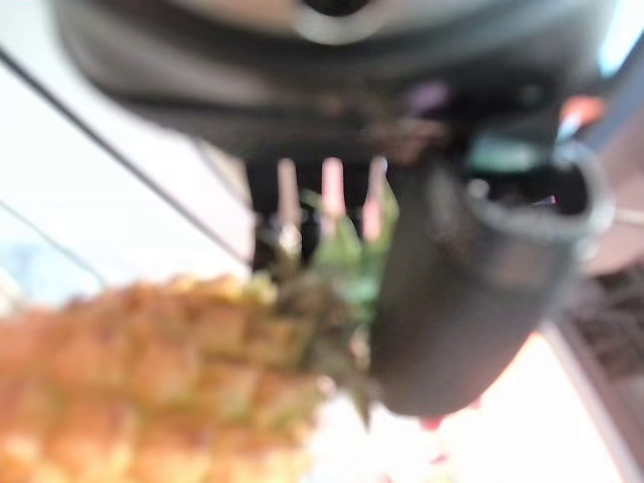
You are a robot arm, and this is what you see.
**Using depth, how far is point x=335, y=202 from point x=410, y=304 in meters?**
The real-world distance between point x=335, y=202 and point x=410, y=304 is approximately 0.078 m.

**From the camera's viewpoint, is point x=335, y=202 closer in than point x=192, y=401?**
no

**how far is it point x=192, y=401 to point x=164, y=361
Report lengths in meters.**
The estimated distance from point x=164, y=361 to point x=192, y=401 is 0.013 m.

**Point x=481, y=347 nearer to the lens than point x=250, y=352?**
yes

